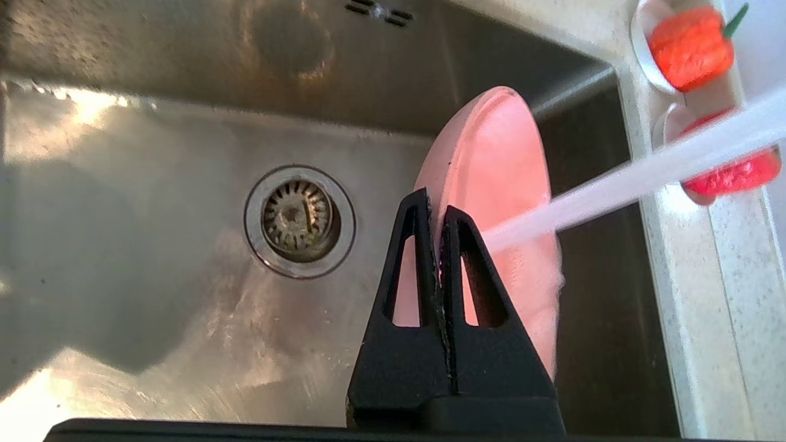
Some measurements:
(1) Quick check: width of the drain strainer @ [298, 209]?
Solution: Just about 11.3 centimetres.
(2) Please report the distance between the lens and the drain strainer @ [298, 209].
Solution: Its depth is about 40.7 centimetres.
